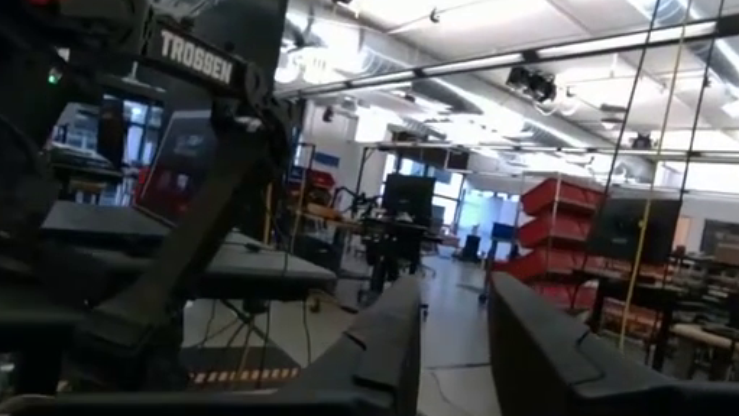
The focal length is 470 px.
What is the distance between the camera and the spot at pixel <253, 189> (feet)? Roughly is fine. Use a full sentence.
The depth of the spot at pixel <253, 189> is 2 ft.
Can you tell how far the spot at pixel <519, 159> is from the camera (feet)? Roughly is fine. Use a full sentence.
Measured from the camera, the spot at pixel <519, 159> is 16 ft away.
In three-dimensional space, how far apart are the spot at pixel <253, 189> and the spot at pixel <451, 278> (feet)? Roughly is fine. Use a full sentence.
The actual distance between the spot at pixel <253, 189> and the spot at pixel <451, 278> is close to 15 ft.
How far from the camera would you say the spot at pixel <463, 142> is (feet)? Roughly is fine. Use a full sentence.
The picture puts the spot at pixel <463, 142> at a depth of 17 ft.
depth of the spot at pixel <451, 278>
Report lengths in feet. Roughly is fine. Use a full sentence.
The spot at pixel <451, 278> lies at roughly 17 ft from the camera.
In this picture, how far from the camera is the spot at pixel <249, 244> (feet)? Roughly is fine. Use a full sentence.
Looking through the camera, the spot at pixel <249, 244> is about 3 ft away.
